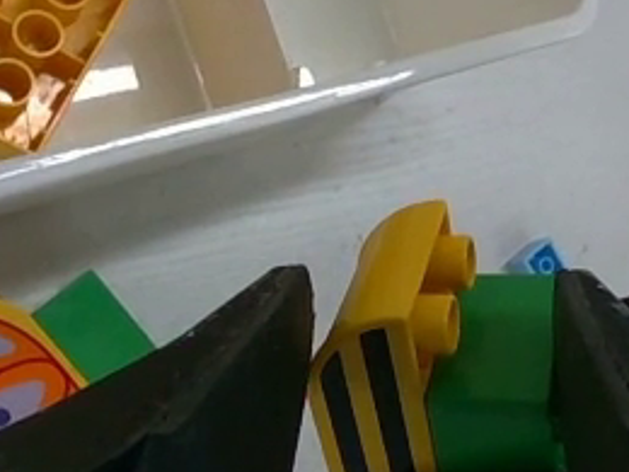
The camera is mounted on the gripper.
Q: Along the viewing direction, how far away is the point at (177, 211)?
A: about 306 mm
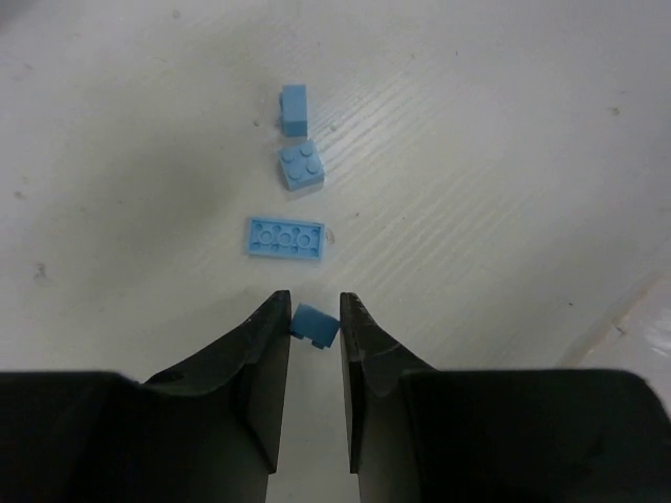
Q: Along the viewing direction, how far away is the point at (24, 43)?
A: about 177 mm
